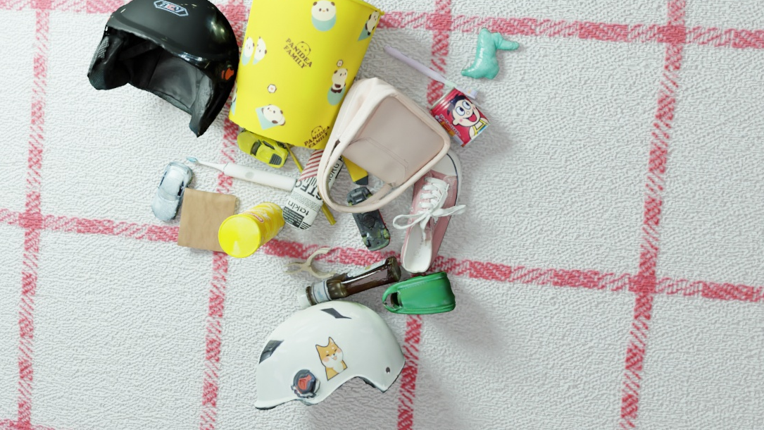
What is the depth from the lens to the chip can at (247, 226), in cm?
114.5
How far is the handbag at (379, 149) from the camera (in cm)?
111.6
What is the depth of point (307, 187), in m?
1.22
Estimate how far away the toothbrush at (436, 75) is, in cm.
117.6
